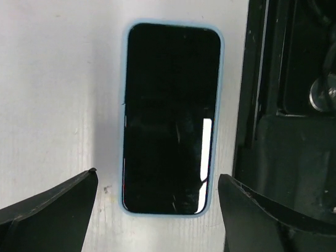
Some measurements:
Check the length of the phone case at x=166, y=214. Measure in millimetres. Answer in JSON.
=> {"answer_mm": 152}
Planning a pinch grasp: is the phone case at x=166, y=214 narrower than the 100mm finger gap? Answer in JSON.
=> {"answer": true}
Let me know the depth of the phone case at x=166, y=214. Measure in millimetres. Answer in JSON.
=> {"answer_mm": 209}
